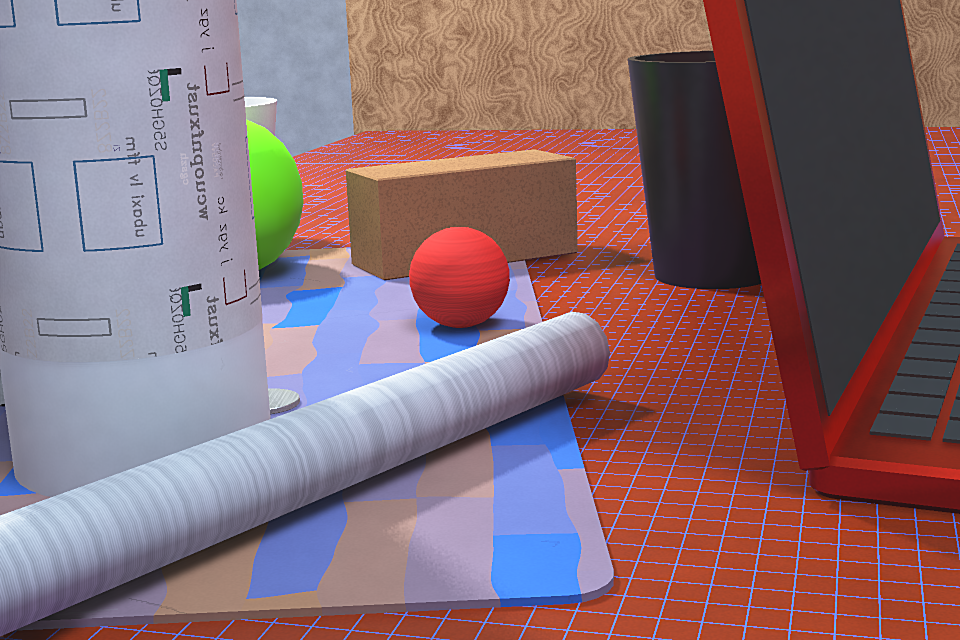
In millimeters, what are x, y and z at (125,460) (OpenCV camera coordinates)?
(-97, 38, 366)

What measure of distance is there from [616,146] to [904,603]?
79.2 centimetres

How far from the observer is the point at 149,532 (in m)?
0.31

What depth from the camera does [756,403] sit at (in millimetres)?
435

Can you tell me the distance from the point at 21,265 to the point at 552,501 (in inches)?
6.09

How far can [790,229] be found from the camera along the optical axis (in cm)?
35.0

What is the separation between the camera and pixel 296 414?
0.35 meters

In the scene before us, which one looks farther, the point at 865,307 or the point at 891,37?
the point at 891,37

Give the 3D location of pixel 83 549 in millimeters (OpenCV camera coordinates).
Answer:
(-87, 51, 296)

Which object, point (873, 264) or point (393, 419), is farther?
point (873, 264)

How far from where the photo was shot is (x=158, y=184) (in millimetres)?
352

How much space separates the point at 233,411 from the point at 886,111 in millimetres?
286

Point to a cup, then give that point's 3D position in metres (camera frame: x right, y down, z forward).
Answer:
(690,173), at (0.090, -0.063, 0.573)

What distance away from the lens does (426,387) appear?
1.253ft

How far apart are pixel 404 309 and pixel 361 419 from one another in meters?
0.21

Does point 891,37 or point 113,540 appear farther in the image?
point 891,37

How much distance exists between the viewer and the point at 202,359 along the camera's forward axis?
0.37 meters

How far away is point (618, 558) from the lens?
326mm
